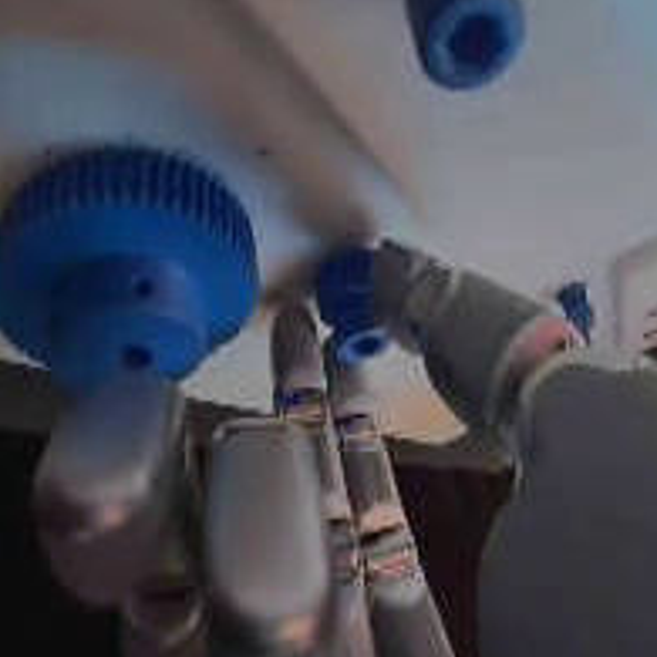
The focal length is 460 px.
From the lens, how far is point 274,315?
147 mm

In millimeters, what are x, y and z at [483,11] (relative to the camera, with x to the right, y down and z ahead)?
(15, -29, 46)

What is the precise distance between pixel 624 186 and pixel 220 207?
0.115 meters

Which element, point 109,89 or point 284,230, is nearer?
point 109,89

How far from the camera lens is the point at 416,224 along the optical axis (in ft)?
0.414

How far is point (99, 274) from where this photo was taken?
0.091 meters

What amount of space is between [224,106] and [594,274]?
6.02 inches

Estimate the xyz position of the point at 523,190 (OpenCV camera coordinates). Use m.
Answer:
(0.052, -0.033, 0.118)

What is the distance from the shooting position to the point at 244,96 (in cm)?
8.6

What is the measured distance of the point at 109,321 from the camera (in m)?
0.091

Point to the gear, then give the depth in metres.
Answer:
(122, 261), 0.092 metres

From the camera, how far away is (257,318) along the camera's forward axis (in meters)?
0.148

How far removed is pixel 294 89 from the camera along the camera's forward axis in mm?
87

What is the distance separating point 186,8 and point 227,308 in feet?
0.189

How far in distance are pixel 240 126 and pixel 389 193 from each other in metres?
0.041

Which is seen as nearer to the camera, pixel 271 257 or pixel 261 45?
pixel 261 45

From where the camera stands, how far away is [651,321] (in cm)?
20.7
